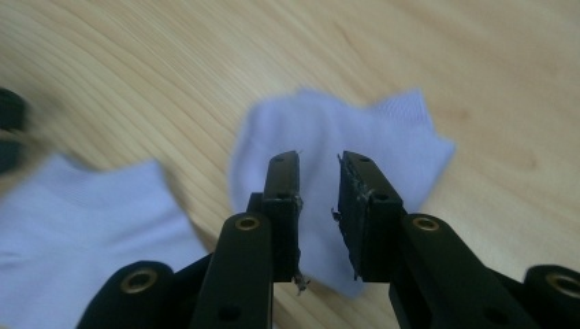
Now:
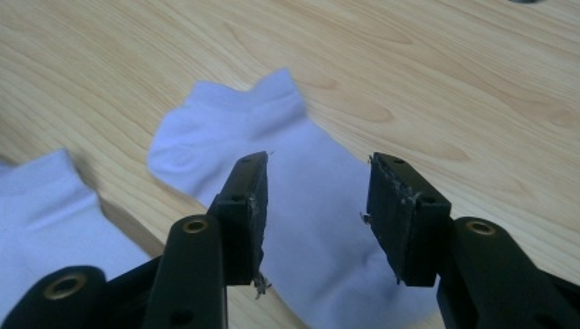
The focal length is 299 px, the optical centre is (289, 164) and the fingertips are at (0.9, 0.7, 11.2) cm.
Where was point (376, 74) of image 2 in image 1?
[515, 109]
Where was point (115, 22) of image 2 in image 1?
[206, 6]
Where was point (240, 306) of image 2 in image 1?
out of view
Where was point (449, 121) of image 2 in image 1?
out of view
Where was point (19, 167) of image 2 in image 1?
[103, 174]
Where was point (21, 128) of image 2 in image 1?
[99, 124]
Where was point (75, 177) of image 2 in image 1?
[166, 193]
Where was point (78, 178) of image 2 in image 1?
[169, 195]
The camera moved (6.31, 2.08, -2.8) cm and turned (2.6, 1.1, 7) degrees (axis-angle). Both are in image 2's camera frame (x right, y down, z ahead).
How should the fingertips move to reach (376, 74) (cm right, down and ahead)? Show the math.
Same point in image 1: (515, 109)
Lens distortion: small
With the camera's turn undone = (515, 109) rotated by (-2.6, -1.1, -7) degrees = (497, 97)
Disparity in x = 497 - 376 = 121 px
Pixels from centre = 497 - 289 = 208 px
Depth = (focal length · move right - pixels from centre · move ahead) / disparity = (299 · 6.31 - 208 · (-2.8)) / 121 = (1886.69 - (-582.4)) / 121 = 2469.09 / 121 = 20.4 cm
Right of the camera = (x - centre x) · depth / focal length = (376 - 289) · 20.4 / 299 = 5.9 cm
Down from the camera = (y - centre y) · depth / focal length = (74 - 164) · 20.4 / 299 = -6.1 cm
Offset = (right, down, depth) - fingertips = (5.9, -6.1, 20.4) - (0.9, 0.7, 11.2) = (5.0, -6.8, 9.2) cm
Would closing now pinch that exact spot? no
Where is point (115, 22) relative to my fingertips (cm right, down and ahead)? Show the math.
Same point in image 1: (206, 6)
Lens distortion: small
With the camera's turn undone = (206, 6) rotated by (-2.6, -1.1, -7) degrees = (184, 33)
Disparity in x = 184 - 115 = 69 px
Pixels from centre = 184 - 289 = -105 px
Depth = (focal length · move right - pixels from centre · move ahead) / disparity = (299 · 6.31 - (-105) · (-2.8)) / 69 = (1886.69 - 294) / 69 = 1592.69 / 69 = 23.1 cm
Right of the camera ≈ -13.6 cm
Down from the camera ≈ -11.1 cm
Offset = (right, down, depth) - fingertips = (-13.6, -11.1, 23.1) - (0.9, 0.7, 11.2) = (-14.5, -11.8, 11.9) cm
Would closing now pinch that exact spot? no
